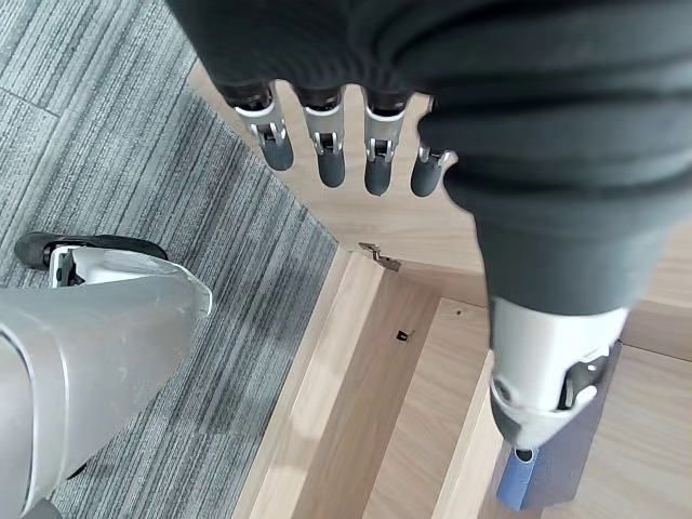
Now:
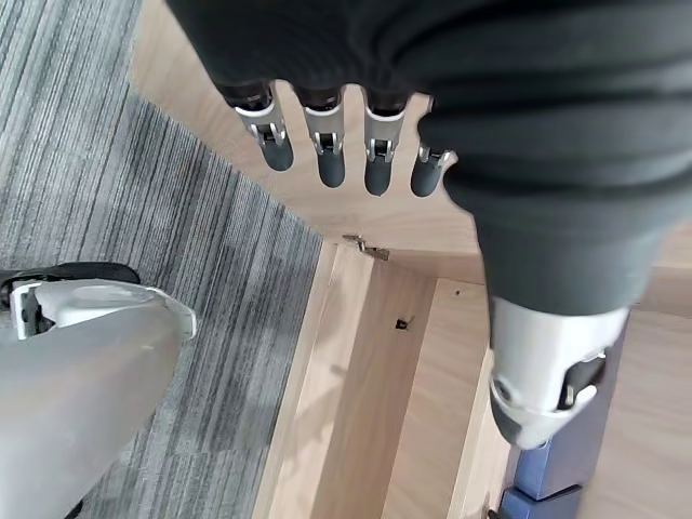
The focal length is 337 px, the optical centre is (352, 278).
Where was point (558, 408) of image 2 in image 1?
on the gripper
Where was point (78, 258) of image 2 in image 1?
[115, 232]
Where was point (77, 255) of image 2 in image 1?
[115, 229]
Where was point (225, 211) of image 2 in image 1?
[253, 207]
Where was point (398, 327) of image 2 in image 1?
[399, 337]
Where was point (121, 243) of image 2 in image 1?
[156, 224]
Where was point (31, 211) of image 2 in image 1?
[80, 183]
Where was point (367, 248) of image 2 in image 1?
[380, 257]
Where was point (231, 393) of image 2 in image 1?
[234, 379]
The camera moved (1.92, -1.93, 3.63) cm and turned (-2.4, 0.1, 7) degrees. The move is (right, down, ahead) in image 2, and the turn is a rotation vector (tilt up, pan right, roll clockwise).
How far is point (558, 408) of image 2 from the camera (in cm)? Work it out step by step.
Match in image 1: it moves with the camera, so can't triangulate
Depth by eye ≈ 8.1 cm
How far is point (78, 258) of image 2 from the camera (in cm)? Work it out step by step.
Match in image 1: (115, 232)
Lens distortion: small
Corrected for the turn = (115, 232) rotated by (2.4, -0.1, -7) degrees = (108, 247)
Disparity in x = 108 - 78 = 30 px
Pixels from centre = 108 - 352 = -244 px
Depth = (focal length × move right - pixels from centre × move ahead) / disparity = (337 × 1.92 - (-244) × 3.63) / 30 = (647.04 - (-885.72)) / 30 = 1532.76 / 30 = 51.1 cm
